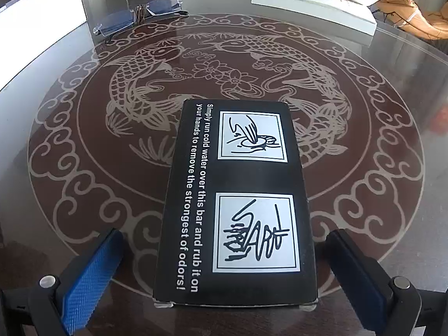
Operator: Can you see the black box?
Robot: Yes.
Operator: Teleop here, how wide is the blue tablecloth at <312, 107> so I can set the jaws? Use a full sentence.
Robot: This image doesn't seem to have a blue tablecloth in it.
